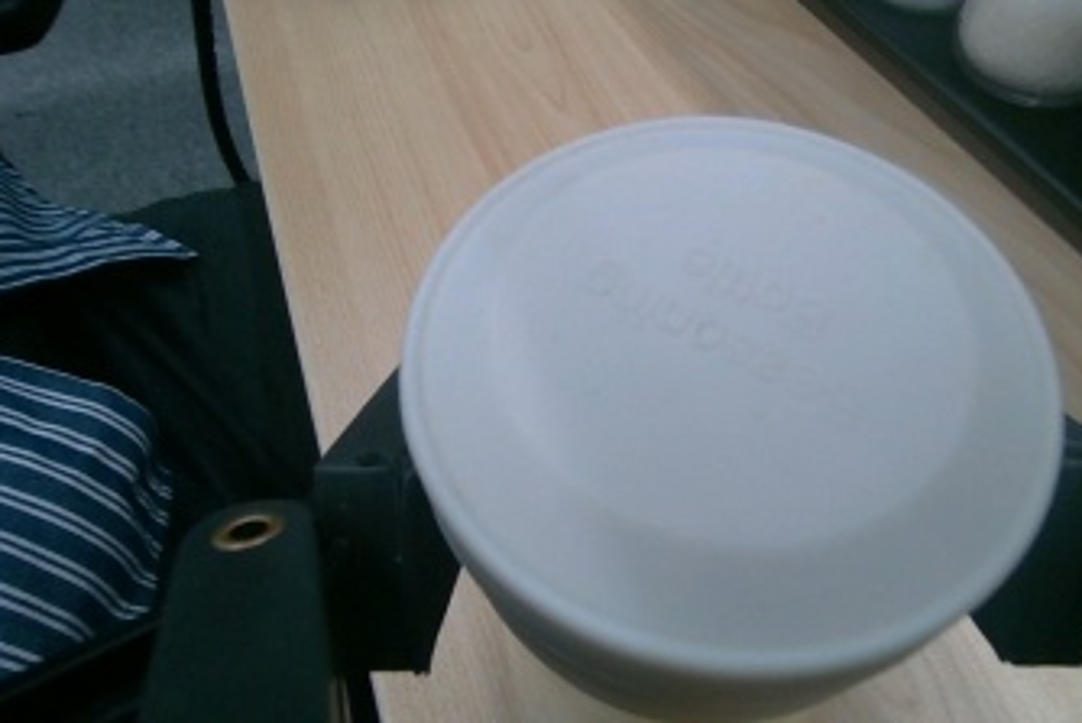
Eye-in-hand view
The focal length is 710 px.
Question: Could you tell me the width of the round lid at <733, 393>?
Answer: 2.4 inches

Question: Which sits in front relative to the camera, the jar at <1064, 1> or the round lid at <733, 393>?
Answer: The round lid

